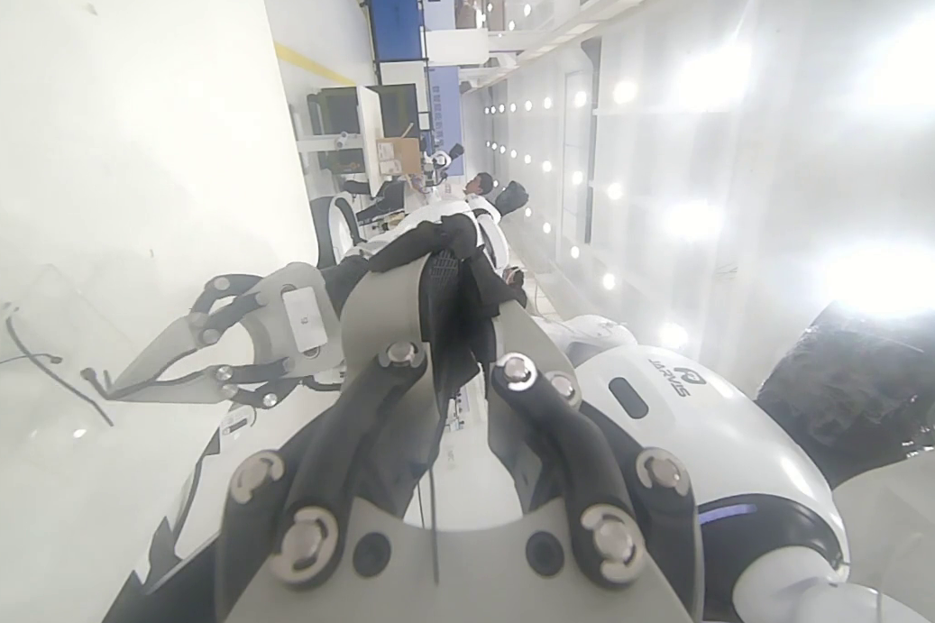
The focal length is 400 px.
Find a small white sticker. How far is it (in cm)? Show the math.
Location: (300, 305)
Edges: (297, 290), (313, 347)
Size in pixels = √((313 - 297)² + (347 - 290)²) = 59 px
True size ≈ 3.7 cm
Distance = focal length · true size / size in pixels = 400 · 3.7 / 59 = 25.1 cm
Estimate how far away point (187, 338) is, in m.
0.217
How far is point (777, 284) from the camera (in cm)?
394.8
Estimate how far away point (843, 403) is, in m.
0.480
